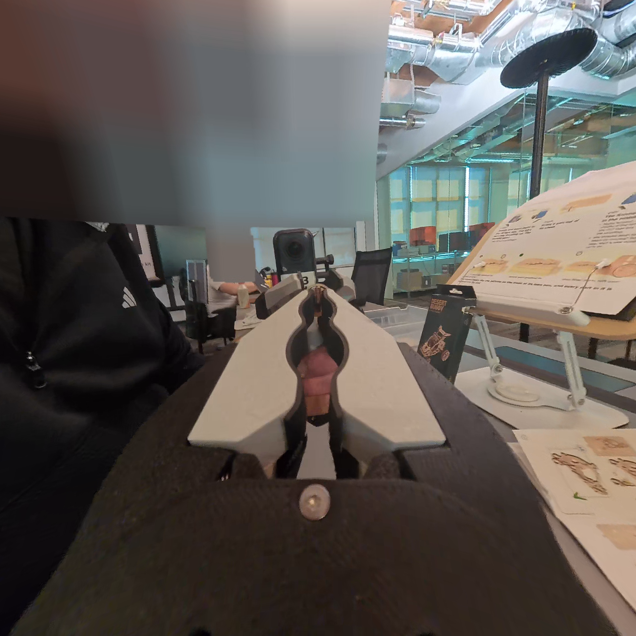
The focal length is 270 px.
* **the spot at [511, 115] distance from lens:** 3760 millimeters.
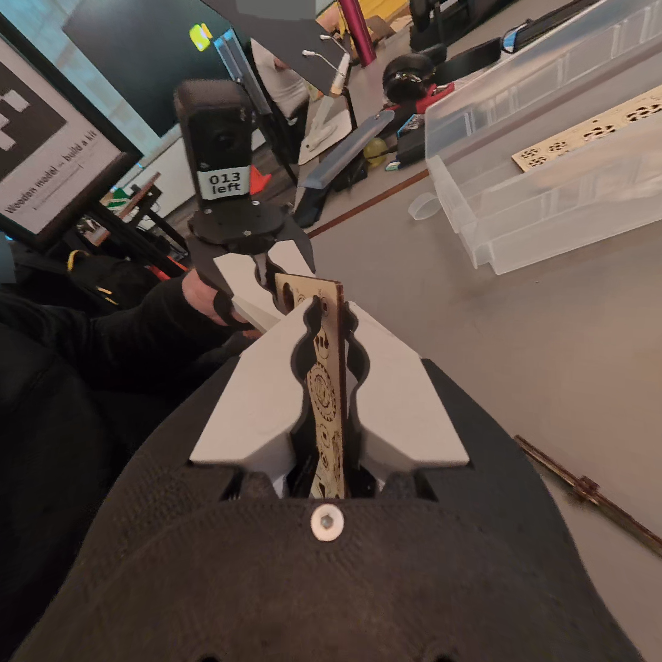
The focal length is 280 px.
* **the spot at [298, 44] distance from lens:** 618 millimeters.
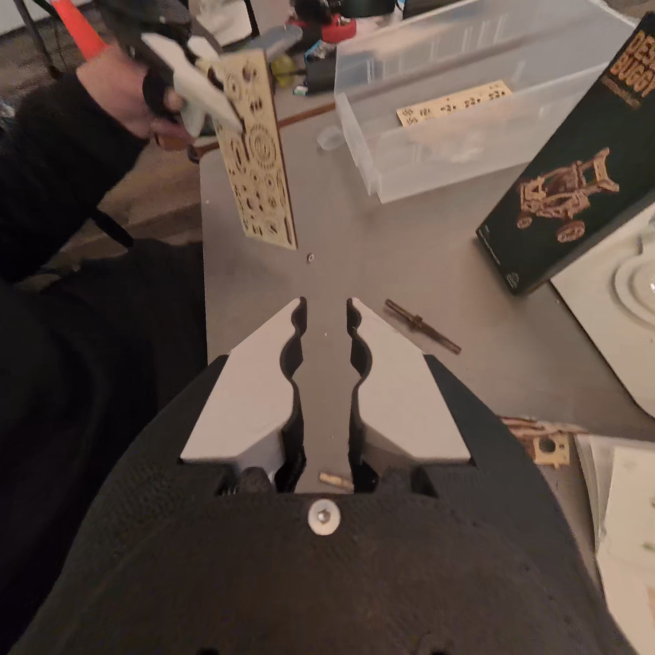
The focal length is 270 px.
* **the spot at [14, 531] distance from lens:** 187 millimeters.
